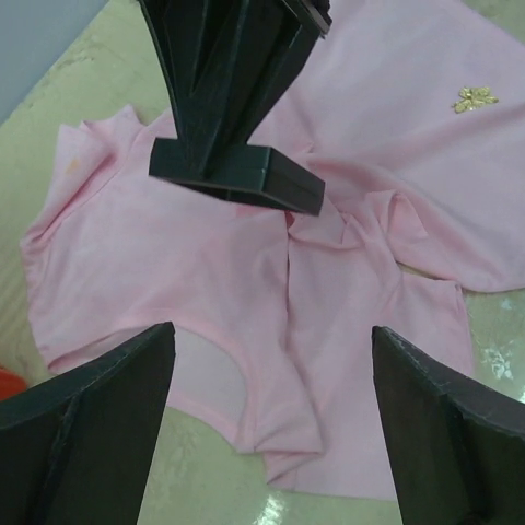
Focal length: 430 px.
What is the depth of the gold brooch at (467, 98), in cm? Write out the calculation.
Actual size ≈ 3.3 cm
Edge pixels: (455, 102), (490, 92)
Apparent size = √((490 - 455)² + (102 - 92)²) = 36 px
Depth = focal length × actual size / apparent size = 430 × 3.3 / 36 = 39.4 cm
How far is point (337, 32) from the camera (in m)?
0.46
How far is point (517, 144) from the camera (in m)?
0.37
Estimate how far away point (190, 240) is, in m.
0.39
